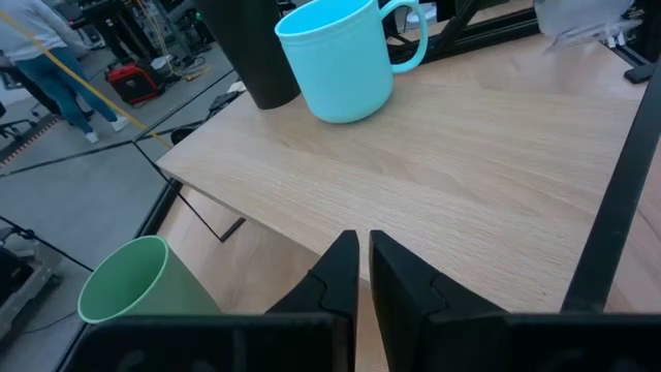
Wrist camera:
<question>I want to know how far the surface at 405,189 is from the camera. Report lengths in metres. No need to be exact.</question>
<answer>Roughly 0.23 m.</answer>
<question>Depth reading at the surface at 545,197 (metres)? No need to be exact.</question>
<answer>Roughly 0.19 m.</answer>
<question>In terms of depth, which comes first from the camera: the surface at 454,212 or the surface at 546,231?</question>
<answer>The surface at 546,231.</answer>
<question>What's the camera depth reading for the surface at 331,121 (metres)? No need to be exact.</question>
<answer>Roughly 0.30 m.</answer>
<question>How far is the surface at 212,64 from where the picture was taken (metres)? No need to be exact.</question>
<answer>Roughly 4.24 m.</answer>
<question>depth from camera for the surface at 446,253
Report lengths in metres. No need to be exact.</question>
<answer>Roughly 0.18 m.</answer>
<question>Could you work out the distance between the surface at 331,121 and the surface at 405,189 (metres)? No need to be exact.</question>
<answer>Roughly 0.11 m.</answer>
